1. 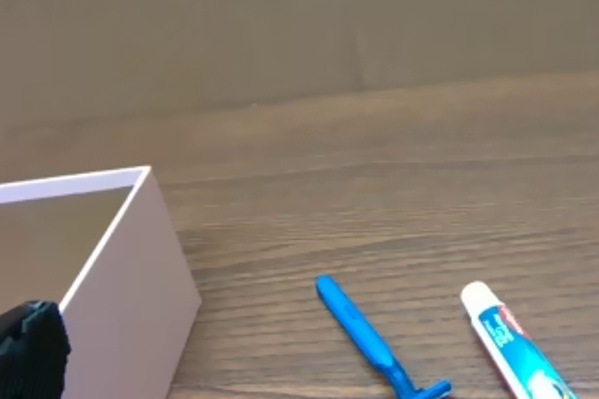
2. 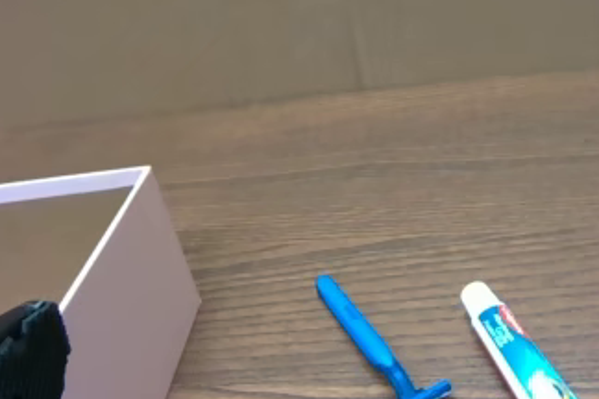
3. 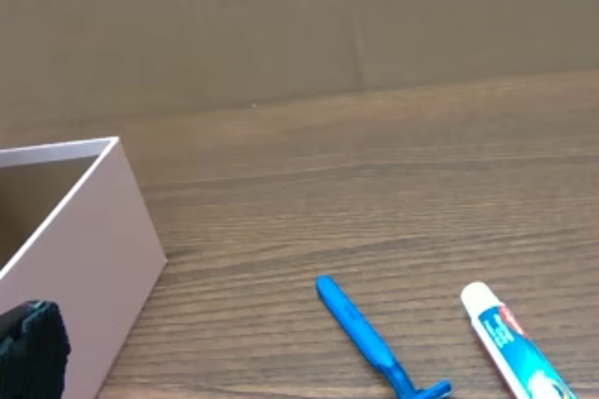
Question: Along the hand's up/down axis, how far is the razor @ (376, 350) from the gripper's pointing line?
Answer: Jog 163 millimetres down.

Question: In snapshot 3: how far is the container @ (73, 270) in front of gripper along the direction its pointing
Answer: 183 millimetres more.

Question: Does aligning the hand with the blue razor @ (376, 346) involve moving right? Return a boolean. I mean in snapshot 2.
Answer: True

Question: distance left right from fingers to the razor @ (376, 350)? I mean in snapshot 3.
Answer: That's 16 millimetres to the right.

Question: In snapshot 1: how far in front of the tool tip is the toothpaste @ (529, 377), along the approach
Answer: 126 millimetres.

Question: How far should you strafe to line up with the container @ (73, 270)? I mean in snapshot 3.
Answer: I'd say 145 millimetres to the left.

